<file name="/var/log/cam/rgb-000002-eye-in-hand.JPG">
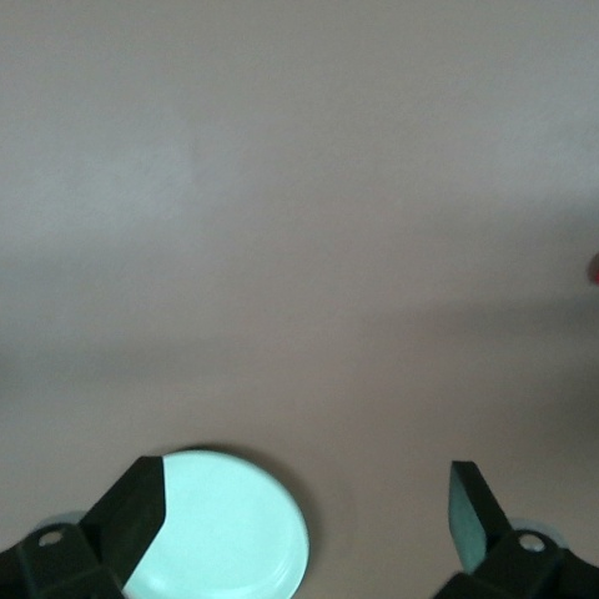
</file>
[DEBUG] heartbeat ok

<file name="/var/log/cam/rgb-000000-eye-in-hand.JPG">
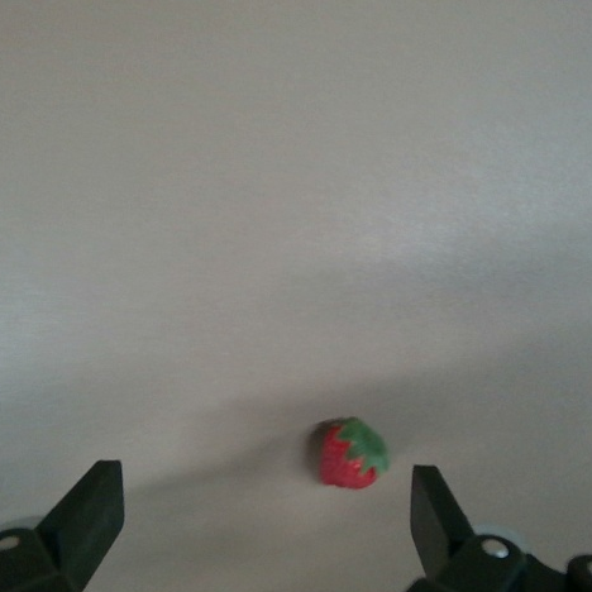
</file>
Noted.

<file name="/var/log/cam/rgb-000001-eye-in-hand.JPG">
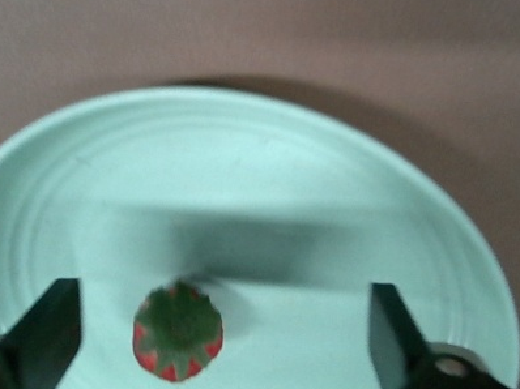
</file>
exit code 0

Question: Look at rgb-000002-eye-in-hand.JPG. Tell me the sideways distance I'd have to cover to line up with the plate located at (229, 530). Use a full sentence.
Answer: Compared with the fingertips, the plate located at (229, 530) sits off to the side by 0.100 m left.

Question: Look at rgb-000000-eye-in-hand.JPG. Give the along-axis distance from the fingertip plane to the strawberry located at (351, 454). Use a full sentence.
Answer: Counting only the direction the gripper points, the strawberry located at (351, 454) is ahead of the jaw tips by 0.053 m.

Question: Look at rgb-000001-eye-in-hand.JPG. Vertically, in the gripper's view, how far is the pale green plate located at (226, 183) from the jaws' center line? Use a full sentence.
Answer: Seen from the wrist camera, the pale green plate located at (226, 183) sits off the gripper axis vertically, at 0.041 m up.

